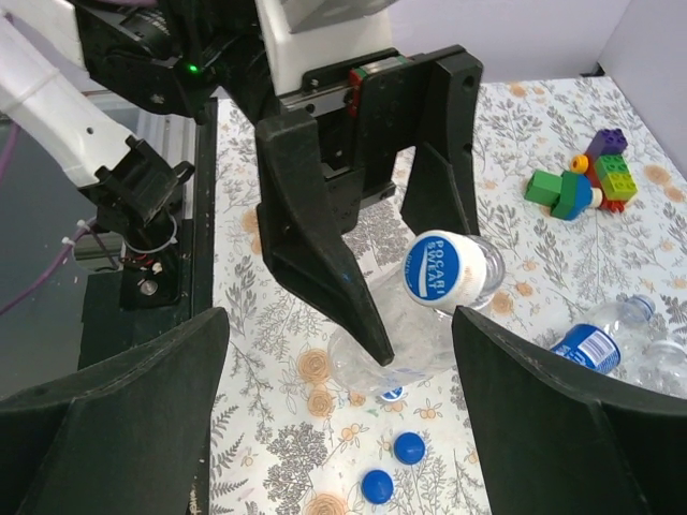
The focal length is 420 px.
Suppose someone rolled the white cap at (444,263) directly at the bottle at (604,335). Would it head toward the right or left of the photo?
Right
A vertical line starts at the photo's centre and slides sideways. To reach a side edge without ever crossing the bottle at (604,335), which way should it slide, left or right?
Left
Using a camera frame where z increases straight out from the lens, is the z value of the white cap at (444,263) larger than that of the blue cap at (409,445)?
No
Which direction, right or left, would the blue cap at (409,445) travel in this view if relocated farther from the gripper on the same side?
Right
